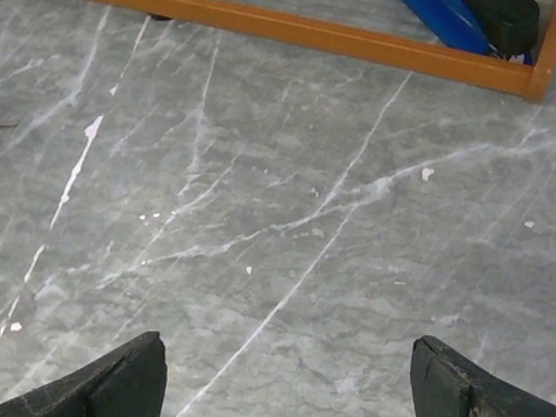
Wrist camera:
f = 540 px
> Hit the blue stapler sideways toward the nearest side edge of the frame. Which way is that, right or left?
right
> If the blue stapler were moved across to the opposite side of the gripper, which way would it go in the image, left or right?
left
